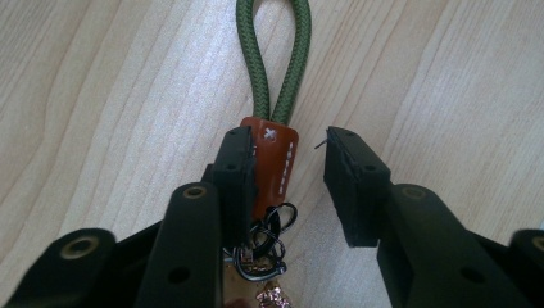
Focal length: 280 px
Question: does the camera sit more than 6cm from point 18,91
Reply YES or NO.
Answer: YES

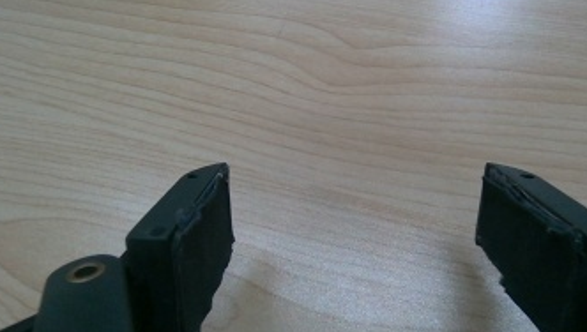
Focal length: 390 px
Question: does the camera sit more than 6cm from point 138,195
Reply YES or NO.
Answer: YES

